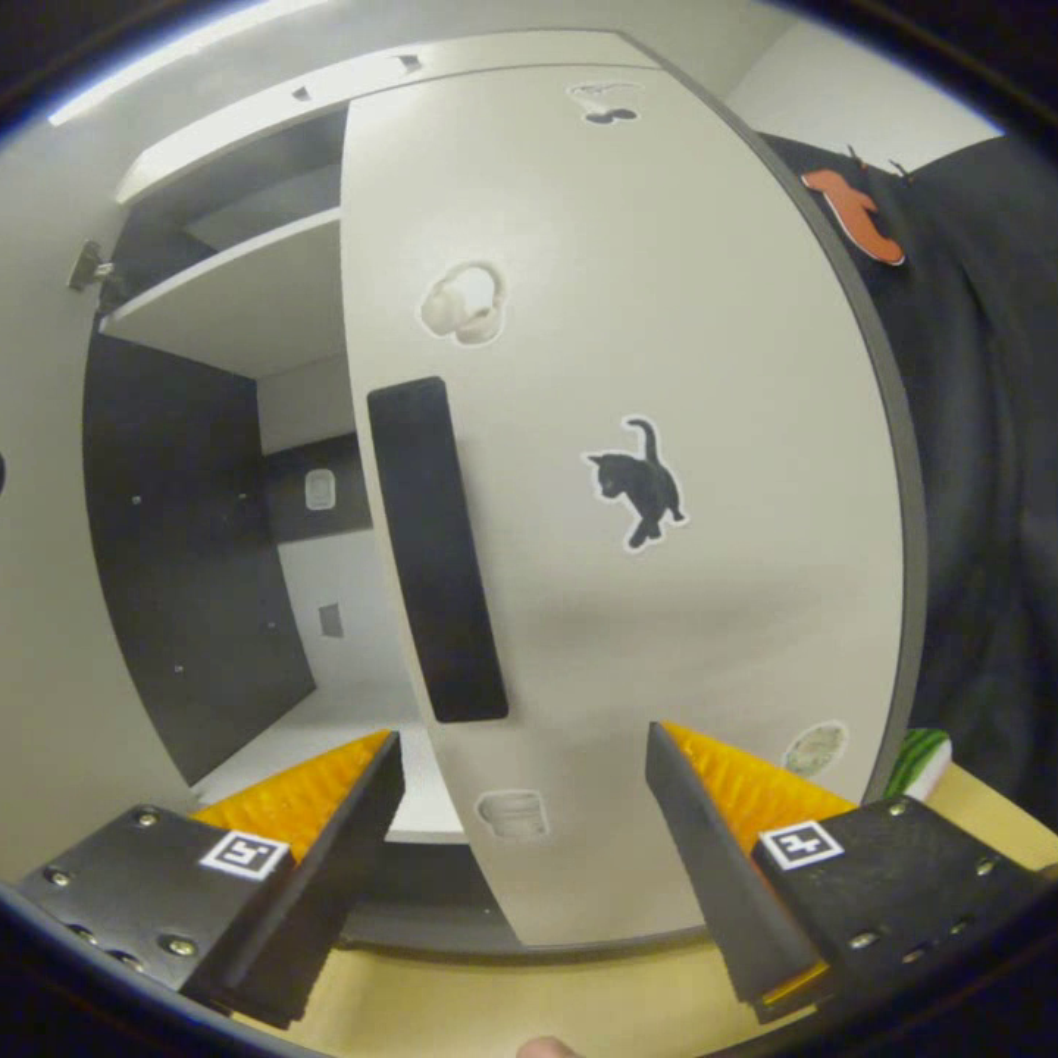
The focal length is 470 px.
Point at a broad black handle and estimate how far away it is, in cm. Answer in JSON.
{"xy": [435, 550], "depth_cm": 16.8}
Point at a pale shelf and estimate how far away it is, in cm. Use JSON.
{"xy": [237, 303], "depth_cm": 29.1}
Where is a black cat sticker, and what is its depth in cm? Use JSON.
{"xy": [642, 495], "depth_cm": 19.3}
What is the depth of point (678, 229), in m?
0.174
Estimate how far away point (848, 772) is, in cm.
19.8
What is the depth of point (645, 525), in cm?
19.5
